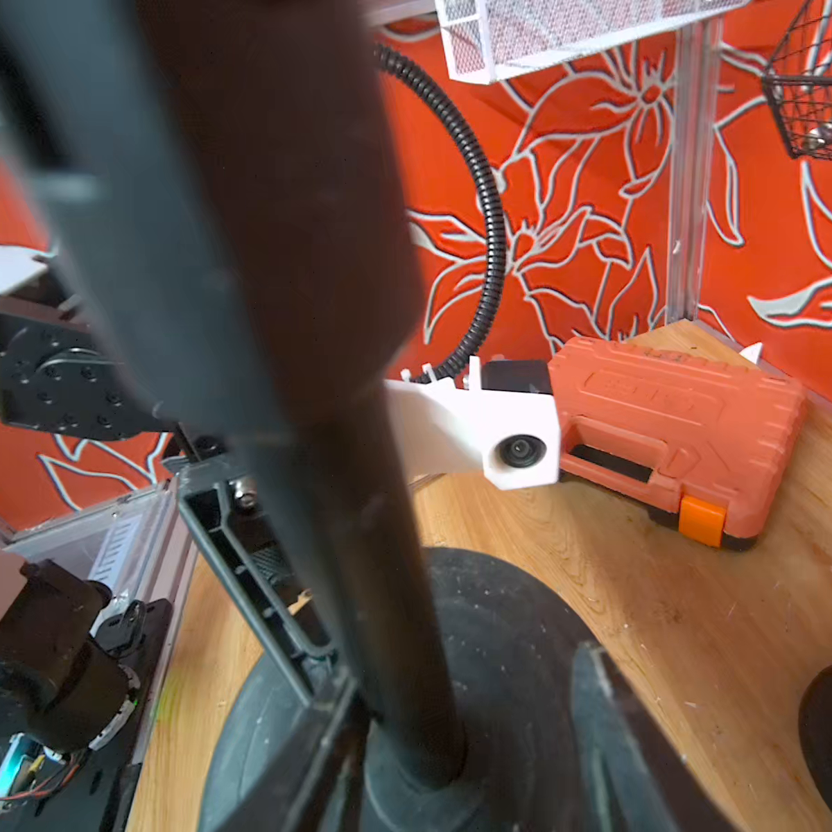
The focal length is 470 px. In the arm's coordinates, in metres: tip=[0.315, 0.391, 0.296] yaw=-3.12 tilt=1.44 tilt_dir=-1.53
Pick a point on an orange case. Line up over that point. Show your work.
Orange case: at (674, 426)
Where the gripper would land: (497, 734)
Offset right in the image ~ 0.160 m
Offset up in the image ~ 0.319 m
Image right, in the arm's axes = (cos(yaw), sin(yaw)) = (cos(-3.12), sin(-3.12)) = (-1.000, -0.022)
Image up, in the arm's axes = (-sin(yaw), cos(yaw)) = (0.022, -1.000)
Move = offset right * image right + offset up * image up = 0.160 * (-1.000, -0.022) + 0.319 * (0.022, -1.000) = (-0.153, -0.323) m
Goal = tip + move = (0.315, 0.391) + (-0.153, -0.323) = (0.162, 0.068) m
Distance to move = sqrt((-0.153)**2 + (-0.323)**2) = 0.357 m
Lined up before the move (within 0.02 m)? 0.357 >= 0.02, so no
